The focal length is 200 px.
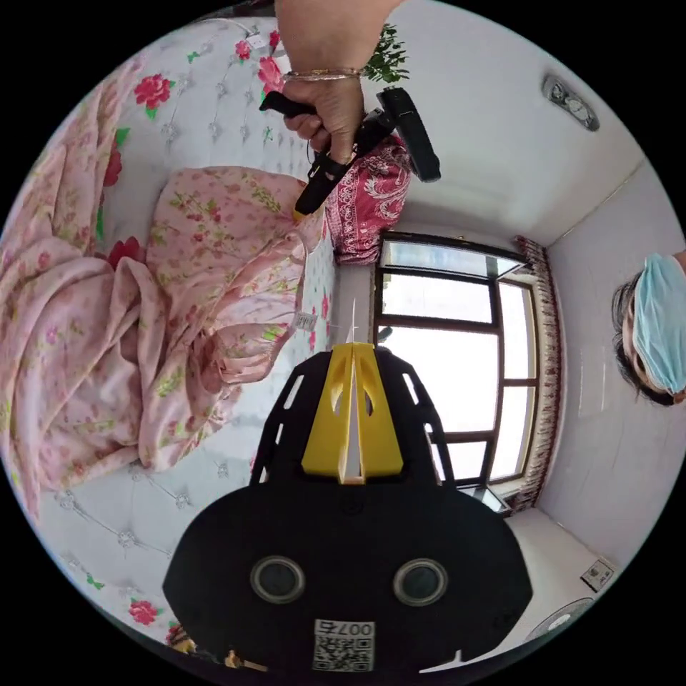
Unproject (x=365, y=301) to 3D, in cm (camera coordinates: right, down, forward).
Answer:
(19.6, -45.8, 183.5)

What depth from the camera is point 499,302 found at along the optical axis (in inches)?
75.56

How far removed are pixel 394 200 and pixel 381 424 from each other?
1.585 meters

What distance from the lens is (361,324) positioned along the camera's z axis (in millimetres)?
1820

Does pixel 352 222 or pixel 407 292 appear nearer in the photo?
pixel 352 222

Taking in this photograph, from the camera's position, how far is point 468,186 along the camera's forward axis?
1.249m

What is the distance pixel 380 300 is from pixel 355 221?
907 mm

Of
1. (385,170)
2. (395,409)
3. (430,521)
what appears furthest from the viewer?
(385,170)

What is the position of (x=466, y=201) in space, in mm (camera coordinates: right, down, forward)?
(1184, -1438, 1404)

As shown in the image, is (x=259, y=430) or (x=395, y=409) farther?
(x=259, y=430)

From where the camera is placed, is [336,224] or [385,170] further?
[336,224]

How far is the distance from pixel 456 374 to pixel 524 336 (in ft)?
3.672

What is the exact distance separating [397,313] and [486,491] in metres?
2.189

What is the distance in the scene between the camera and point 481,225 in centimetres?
163.3

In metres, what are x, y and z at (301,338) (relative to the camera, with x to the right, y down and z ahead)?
(-0.209, -0.059, 0.967)

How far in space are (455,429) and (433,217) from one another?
2.196m

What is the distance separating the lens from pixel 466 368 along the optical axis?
1.876 m

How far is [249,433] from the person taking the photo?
487 mm

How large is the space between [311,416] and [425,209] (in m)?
2.280

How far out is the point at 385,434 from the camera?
0.068 metres

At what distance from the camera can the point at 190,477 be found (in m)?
0.253

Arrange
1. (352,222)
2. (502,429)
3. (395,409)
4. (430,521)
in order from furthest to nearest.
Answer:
(502,429) → (352,222) → (395,409) → (430,521)

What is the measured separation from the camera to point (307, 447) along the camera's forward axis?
65 mm
